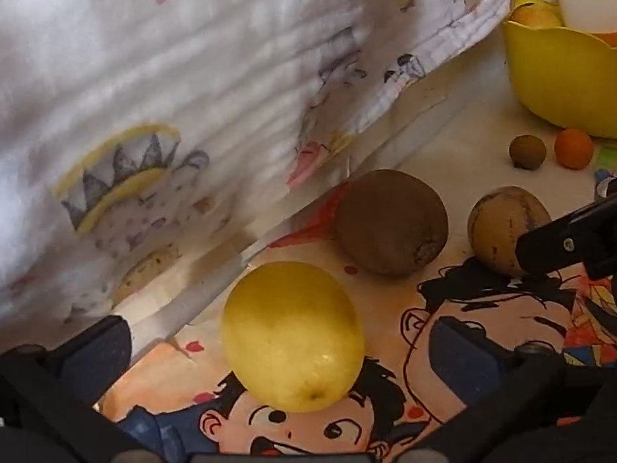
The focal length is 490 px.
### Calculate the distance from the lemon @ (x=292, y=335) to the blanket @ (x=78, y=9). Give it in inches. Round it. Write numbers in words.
five inches

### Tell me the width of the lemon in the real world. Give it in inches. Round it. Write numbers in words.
two inches

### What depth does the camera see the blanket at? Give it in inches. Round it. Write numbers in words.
four inches

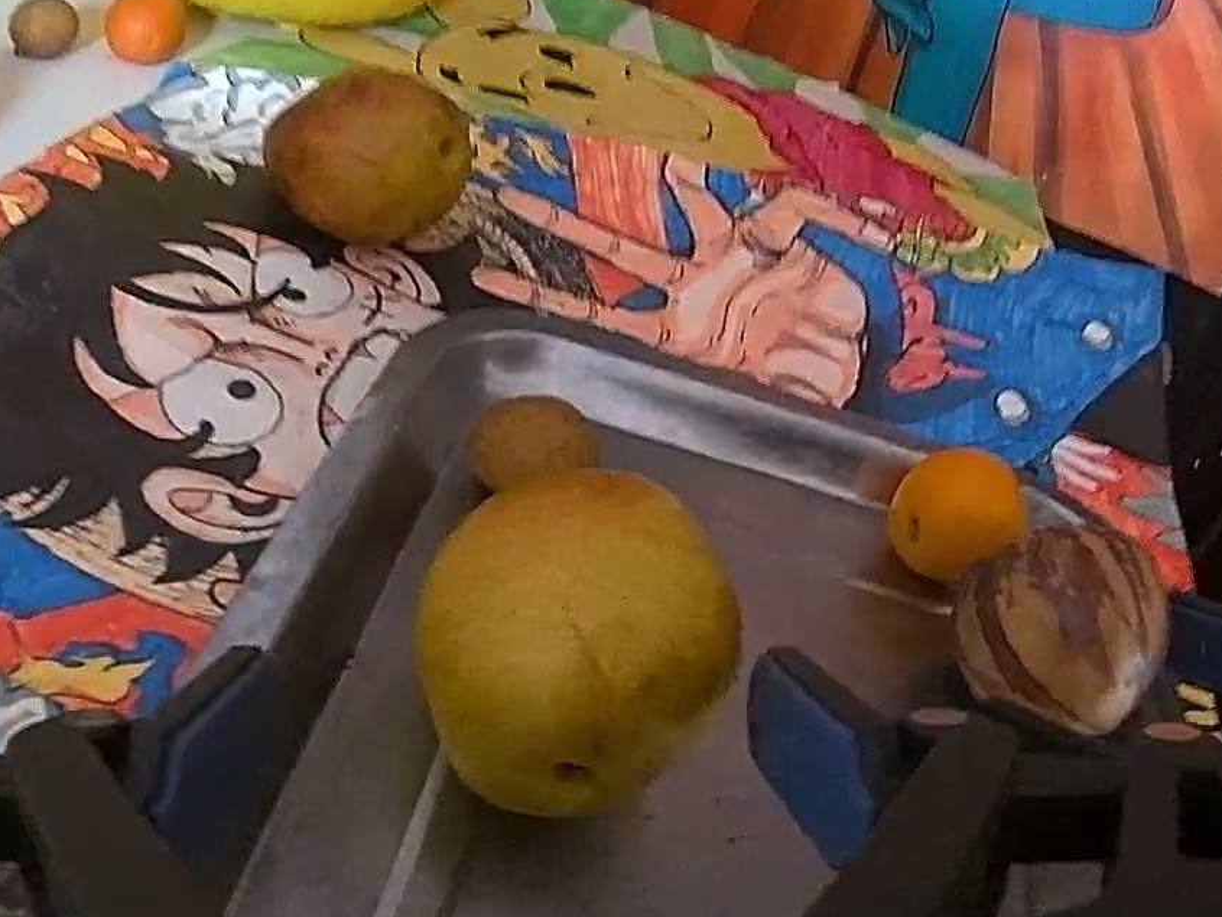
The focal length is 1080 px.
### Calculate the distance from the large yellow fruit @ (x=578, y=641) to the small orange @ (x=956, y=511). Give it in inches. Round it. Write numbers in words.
five inches

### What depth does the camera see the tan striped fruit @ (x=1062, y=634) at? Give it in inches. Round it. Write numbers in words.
eight inches

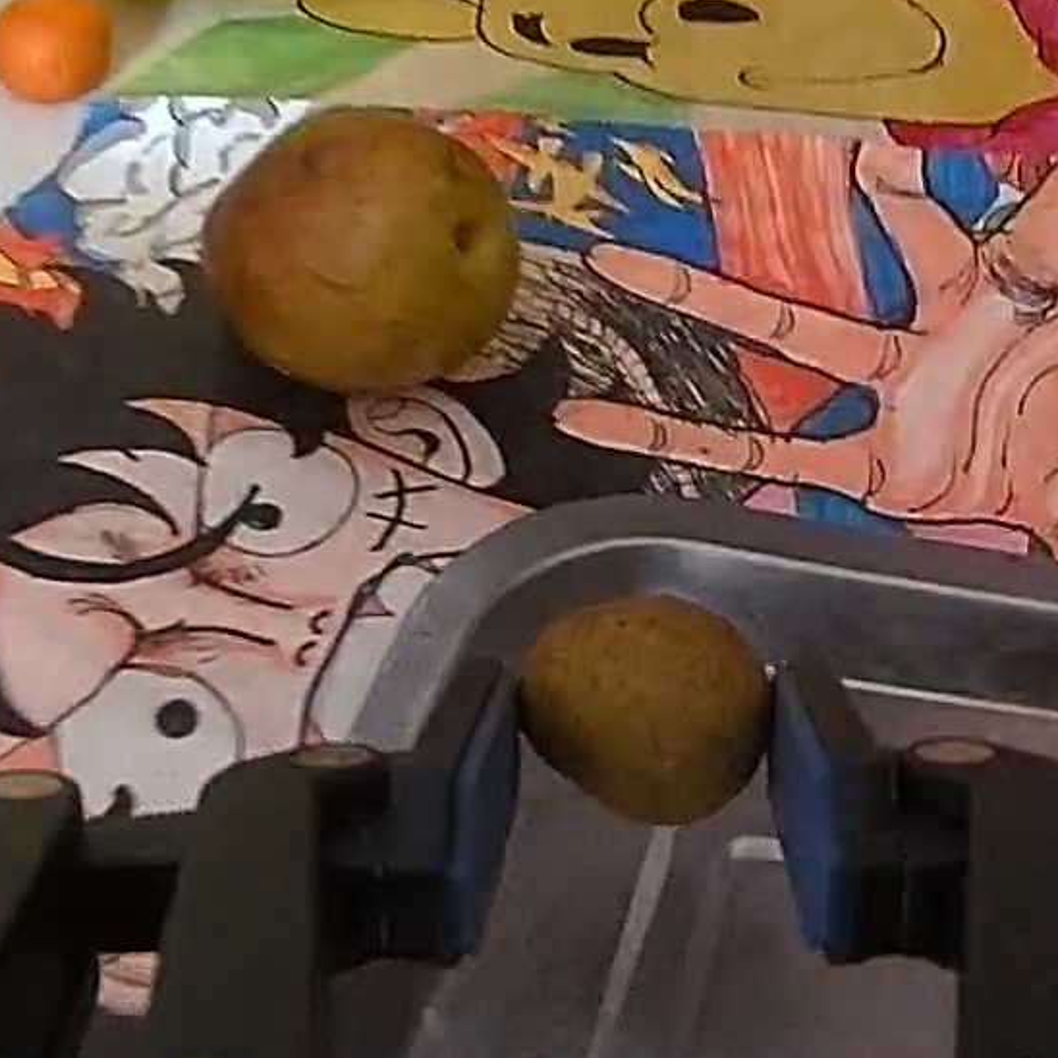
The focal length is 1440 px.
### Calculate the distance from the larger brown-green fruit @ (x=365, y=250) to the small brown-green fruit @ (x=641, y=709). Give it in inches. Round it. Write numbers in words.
five inches

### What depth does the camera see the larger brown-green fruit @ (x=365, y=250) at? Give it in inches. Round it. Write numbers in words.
nine inches

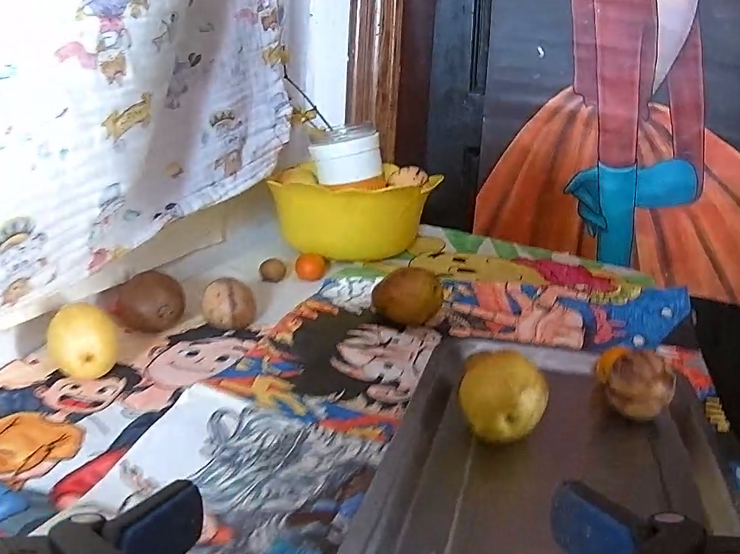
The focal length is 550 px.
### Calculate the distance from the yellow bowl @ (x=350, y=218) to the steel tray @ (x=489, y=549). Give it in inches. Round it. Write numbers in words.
seventeen inches

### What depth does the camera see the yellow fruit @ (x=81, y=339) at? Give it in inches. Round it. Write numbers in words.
thirteen inches

